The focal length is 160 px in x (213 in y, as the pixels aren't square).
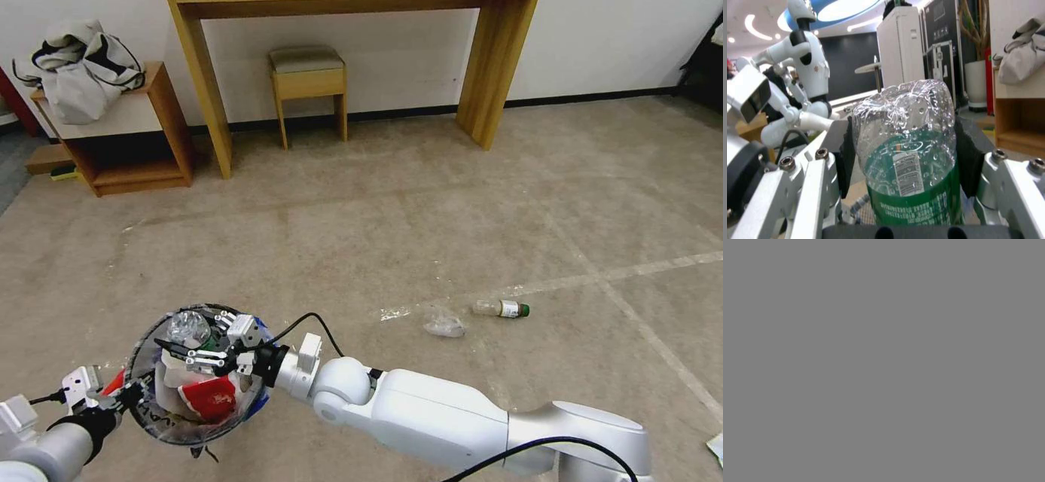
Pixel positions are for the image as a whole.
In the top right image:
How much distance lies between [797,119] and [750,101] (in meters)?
0.989

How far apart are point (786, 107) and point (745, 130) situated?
59.6cm

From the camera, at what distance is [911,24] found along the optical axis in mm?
1676

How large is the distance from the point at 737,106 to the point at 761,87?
1.14 inches

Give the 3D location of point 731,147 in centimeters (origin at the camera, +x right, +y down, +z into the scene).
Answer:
(-15.4, 2.1, 15.8)

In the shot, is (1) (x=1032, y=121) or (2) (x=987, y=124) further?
(2) (x=987, y=124)

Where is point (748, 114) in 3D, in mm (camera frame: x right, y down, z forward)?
(-170, -4, 196)

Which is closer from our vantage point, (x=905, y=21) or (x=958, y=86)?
(x=905, y=21)

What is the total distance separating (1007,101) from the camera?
3.705 feet

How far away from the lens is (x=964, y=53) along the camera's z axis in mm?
2180

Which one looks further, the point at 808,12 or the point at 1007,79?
the point at 808,12

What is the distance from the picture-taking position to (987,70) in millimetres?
1779

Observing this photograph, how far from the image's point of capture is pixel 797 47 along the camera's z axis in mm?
1051

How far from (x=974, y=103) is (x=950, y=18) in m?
0.934

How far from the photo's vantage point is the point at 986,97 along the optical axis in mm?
1856

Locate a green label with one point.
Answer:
(906, 149)

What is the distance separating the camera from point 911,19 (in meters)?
1.669

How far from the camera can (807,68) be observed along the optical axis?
1179 millimetres
